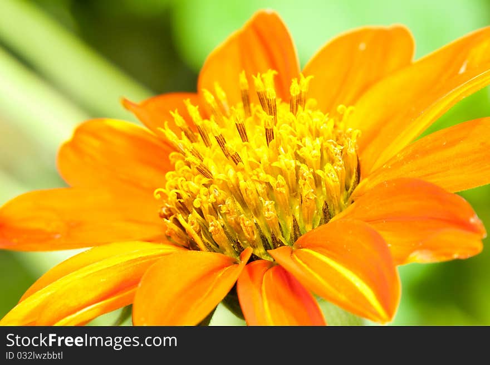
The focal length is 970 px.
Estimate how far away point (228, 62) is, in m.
0.17
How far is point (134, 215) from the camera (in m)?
0.15
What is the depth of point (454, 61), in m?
0.15
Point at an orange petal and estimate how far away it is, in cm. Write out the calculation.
Pixel: (420, 220)
Edge pixels: (355, 202), (481, 238)
Span in the image = sqrt((481 - 355)^2 + (238 - 202)^2) = 131 px
Physical span ≈ 1.6 cm
Distance = focal length * physical span / span in the image = 970 * 1.6 / 131 = 11.8 cm
